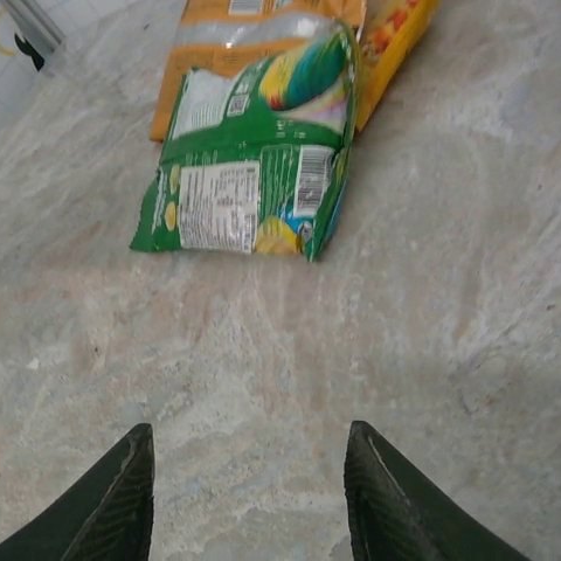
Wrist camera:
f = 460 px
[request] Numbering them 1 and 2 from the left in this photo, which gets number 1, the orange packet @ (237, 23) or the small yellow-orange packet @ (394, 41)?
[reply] The orange packet
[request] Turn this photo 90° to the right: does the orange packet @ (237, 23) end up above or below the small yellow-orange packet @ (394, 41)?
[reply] Above
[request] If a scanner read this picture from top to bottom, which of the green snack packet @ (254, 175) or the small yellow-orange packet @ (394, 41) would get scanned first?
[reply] The small yellow-orange packet
